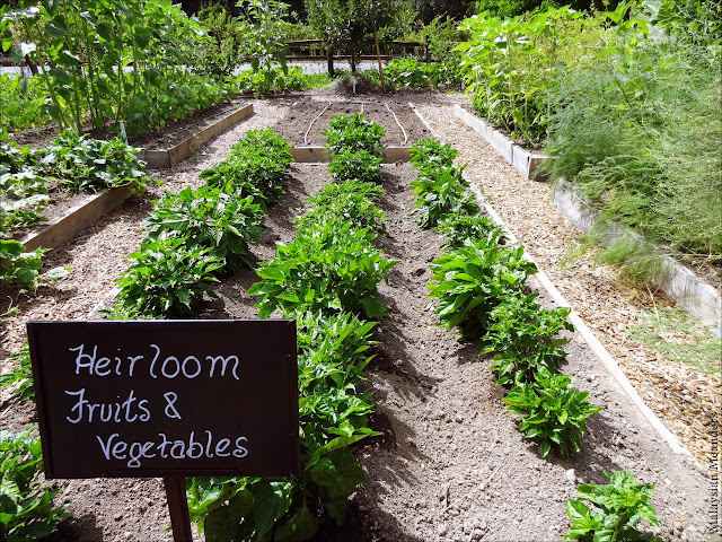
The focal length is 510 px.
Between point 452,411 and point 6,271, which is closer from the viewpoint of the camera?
point 452,411

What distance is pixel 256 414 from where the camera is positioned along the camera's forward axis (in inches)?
56.7

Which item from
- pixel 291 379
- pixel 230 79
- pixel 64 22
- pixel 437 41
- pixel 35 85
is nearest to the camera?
pixel 291 379

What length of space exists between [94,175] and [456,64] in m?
11.8

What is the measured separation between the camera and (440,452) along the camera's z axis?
2.38 metres

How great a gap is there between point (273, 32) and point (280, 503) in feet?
42.3

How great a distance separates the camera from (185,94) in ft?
26.7

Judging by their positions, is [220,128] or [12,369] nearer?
[12,369]

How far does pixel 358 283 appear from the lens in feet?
9.34

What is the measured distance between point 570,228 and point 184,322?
13.8ft

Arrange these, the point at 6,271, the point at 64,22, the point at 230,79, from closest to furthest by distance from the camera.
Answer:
the point at 6,271 < the point at 64,22 < the point at 230,79

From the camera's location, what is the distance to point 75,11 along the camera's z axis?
18.7 ft

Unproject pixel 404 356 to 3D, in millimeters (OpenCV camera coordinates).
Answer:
(259, 508, 3068)

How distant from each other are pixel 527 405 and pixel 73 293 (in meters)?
3.07

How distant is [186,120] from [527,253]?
6659 millimetres

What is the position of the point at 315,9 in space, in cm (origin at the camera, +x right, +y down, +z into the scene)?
(-125, -712, 1404)

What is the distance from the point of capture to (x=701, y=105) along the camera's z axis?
2947 millimetres

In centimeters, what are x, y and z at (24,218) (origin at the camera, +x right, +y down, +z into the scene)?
(-267, -42, 408)

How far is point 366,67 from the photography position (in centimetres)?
1981

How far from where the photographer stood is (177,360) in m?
1.42

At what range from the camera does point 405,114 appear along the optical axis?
10.0m

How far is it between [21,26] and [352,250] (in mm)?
5914

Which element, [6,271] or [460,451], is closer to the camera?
[460,451]
